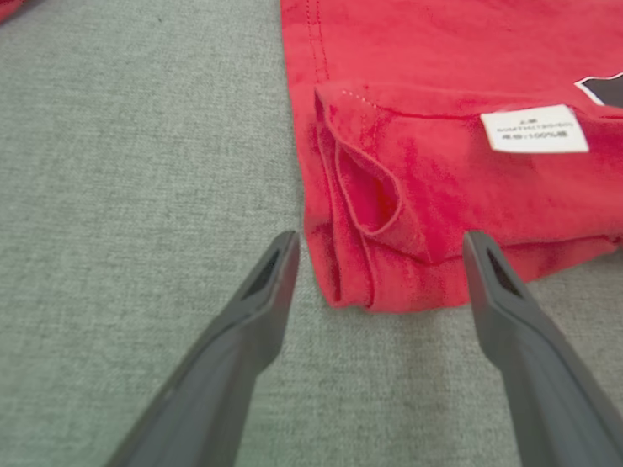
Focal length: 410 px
Operator: How much distance separates the camera from the spot at pixel 538,42?
Robot: 19.0 cm
Operator: please estimate depth for the spot at pixel 61,443
Robot: 10.4 cm
Operator: Please tell me the depth of the spot at pixel 336,13 as seen from the camera.
Robot: 18.2 cm
